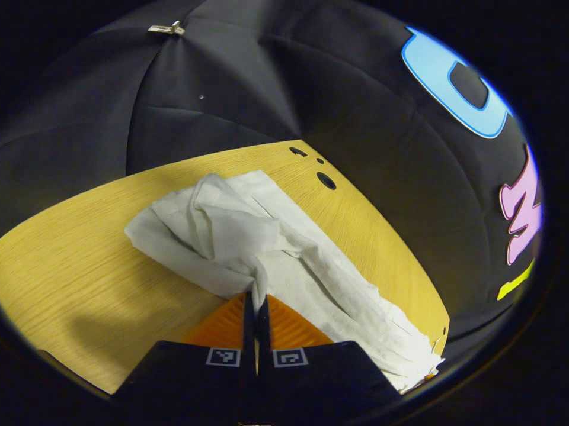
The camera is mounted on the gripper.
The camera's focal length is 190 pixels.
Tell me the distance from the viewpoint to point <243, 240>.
Relative to the camera, point <243, 240> sits at a depth of 14 cm.
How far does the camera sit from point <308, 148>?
From where the picture was taken, point <308, 148> is about 50 cm away.
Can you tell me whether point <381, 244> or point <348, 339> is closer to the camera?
Between point <381, 244> and point <348, 339>, the one closer to the camera is point <348, 339>.
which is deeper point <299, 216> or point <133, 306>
Of point <299, 216> and point <133, 306>, the one sitting further away is point <299, 216>.
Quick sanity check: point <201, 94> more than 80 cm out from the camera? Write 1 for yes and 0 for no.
0
